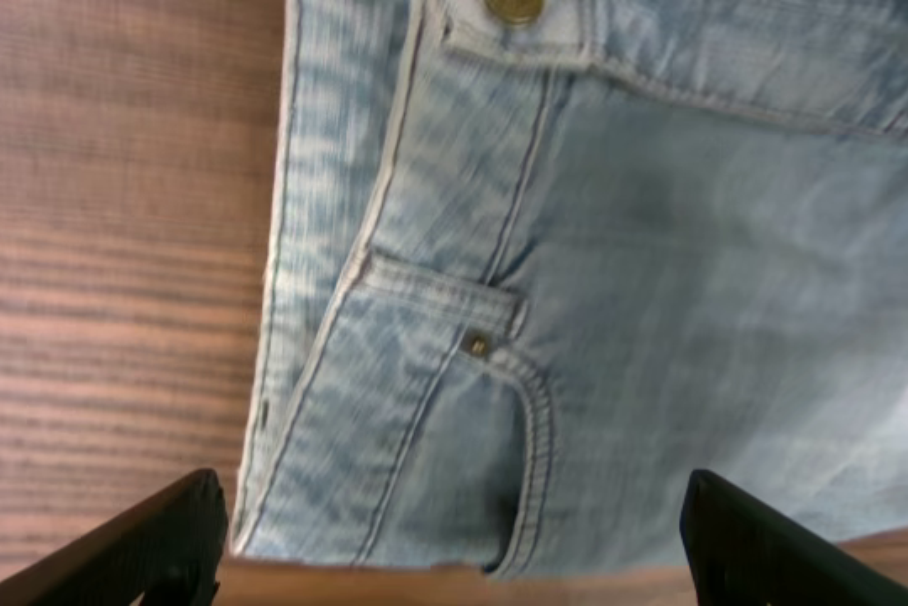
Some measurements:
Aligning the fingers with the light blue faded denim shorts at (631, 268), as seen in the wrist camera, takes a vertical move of 0.007 meters up.
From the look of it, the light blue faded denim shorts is 0.172 meters from the camera.
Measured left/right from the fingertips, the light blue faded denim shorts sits 0.055 meters to the right.
